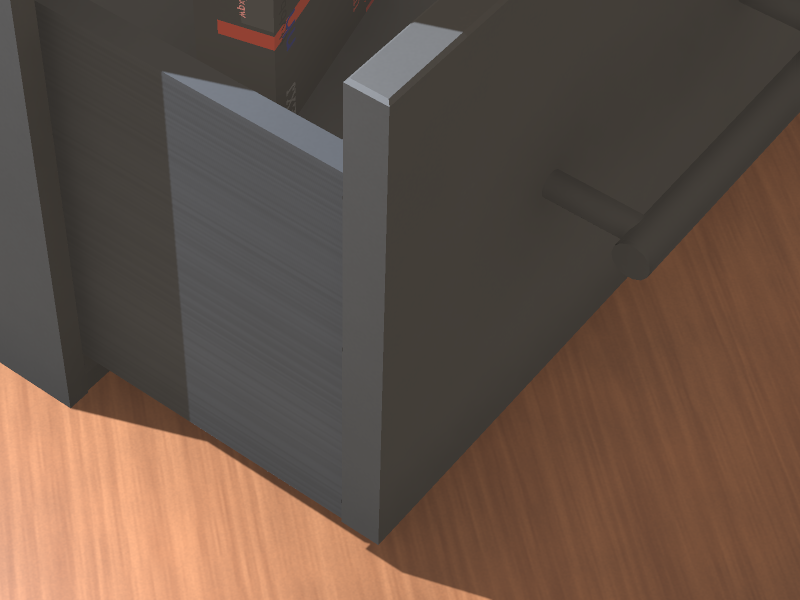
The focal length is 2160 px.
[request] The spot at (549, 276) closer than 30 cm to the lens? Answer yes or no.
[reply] no
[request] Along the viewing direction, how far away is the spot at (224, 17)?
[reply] 62.2 cm
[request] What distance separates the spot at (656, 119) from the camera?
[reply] 57.8 cm
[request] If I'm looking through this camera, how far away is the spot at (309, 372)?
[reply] 53.1 cm
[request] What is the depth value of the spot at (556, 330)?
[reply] 59.3 cm
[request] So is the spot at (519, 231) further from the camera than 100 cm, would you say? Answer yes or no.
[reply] no
